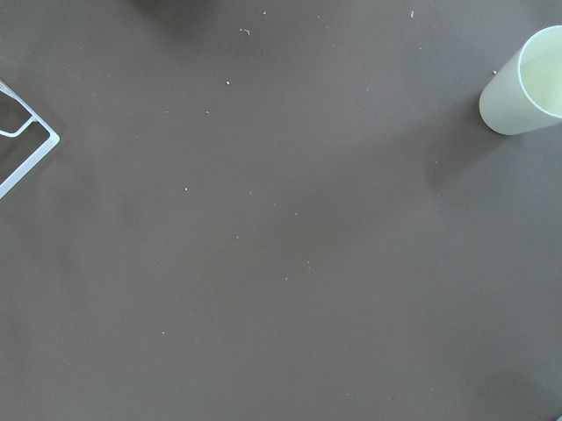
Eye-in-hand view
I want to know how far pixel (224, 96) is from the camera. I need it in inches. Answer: 15.5 inches
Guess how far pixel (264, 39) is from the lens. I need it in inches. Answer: 15.7 inches
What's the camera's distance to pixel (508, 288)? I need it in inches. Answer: 15.0 inches
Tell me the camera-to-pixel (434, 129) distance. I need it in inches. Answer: 15.5 inches
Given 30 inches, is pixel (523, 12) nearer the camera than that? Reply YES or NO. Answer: YES
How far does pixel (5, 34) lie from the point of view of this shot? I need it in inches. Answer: 15.5 inches
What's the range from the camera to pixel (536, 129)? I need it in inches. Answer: 14.4 inches
